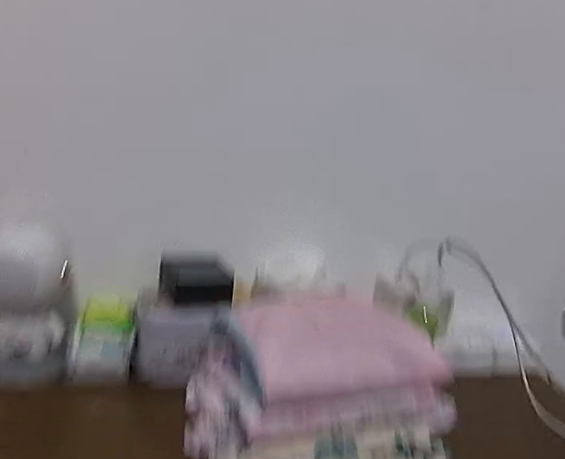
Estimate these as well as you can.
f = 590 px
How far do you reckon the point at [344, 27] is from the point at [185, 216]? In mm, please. 230 mm
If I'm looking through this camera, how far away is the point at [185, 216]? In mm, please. 532 mm
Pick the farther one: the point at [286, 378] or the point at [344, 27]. the point at [344, 27]
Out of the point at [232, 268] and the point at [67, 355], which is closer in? the point at [67, 355]
